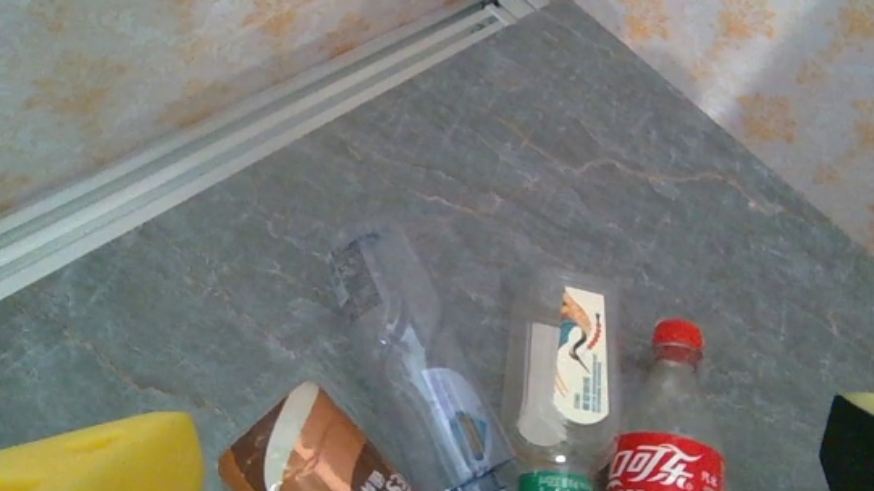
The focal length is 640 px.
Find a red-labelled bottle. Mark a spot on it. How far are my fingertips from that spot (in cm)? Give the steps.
Where the fingertips would meet: pixel (509, 428), depth ≈ 9.4 cm
Red-labelled bottle: pixel (664, 490), depth ≈ 32.3 cm
Ahead = object depth - fingertip depth = 32.3 - 9.4 = 22.9 cm
Right of the fingertips ≈ 8.2 cm
Down from the fingertips ≈ 11.7 cm
Distance = √(ahead² + right² + down²) = √(22.9² + 8.2² + 11.7²) = 27.0 cm
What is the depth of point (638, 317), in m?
0.445
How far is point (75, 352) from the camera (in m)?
0.328
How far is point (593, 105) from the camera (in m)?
0.551
